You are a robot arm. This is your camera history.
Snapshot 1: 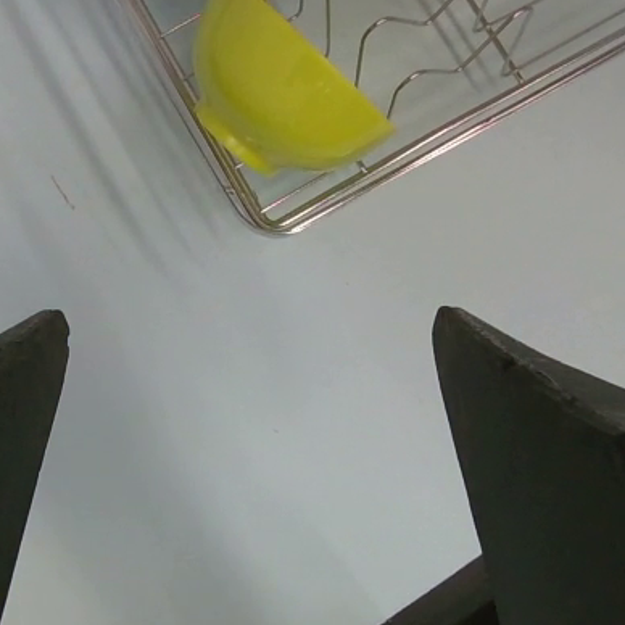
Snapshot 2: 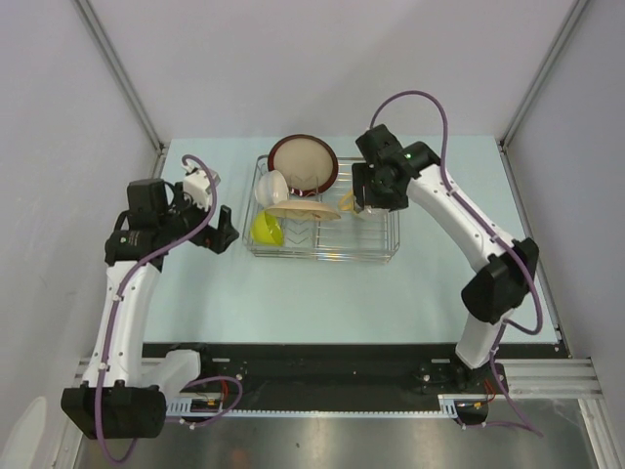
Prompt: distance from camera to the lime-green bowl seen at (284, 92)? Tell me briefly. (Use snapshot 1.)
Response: Approximately 26.6 cm.

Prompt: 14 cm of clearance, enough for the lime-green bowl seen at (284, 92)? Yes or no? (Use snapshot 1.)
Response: yes

